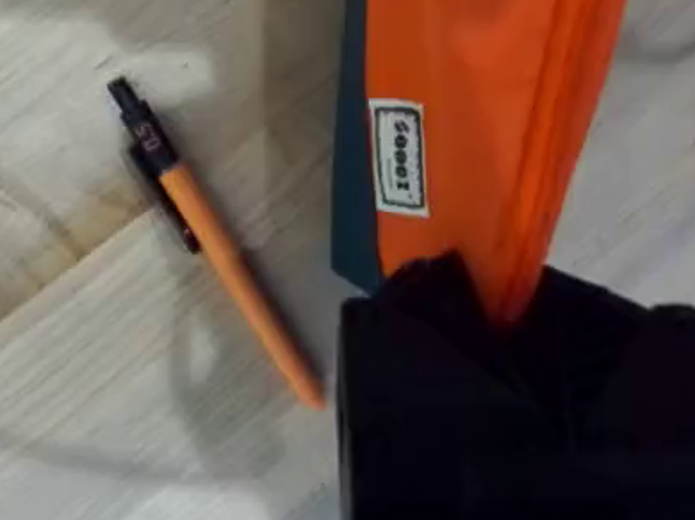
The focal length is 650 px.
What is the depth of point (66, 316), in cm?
23.1
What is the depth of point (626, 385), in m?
0.14
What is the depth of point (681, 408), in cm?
13.1
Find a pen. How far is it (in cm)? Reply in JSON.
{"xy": [157, 154], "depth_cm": 21.7}
